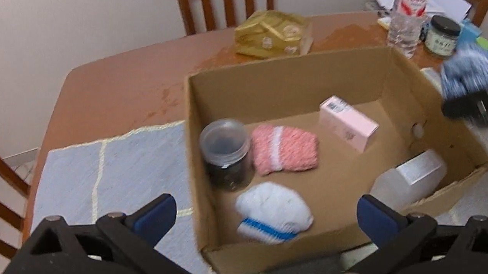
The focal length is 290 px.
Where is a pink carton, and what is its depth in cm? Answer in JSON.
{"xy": [348, 122], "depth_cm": 35.3}
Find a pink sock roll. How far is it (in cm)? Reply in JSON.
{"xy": [284, 151], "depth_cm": 32.9}
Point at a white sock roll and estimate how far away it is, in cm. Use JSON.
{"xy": [274, 217], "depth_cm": 27.2}
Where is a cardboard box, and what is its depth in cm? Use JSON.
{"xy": [398, 71], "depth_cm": 35.8}
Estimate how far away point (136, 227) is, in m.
0.098
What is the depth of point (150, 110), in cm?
43.2
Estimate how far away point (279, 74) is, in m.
0.347
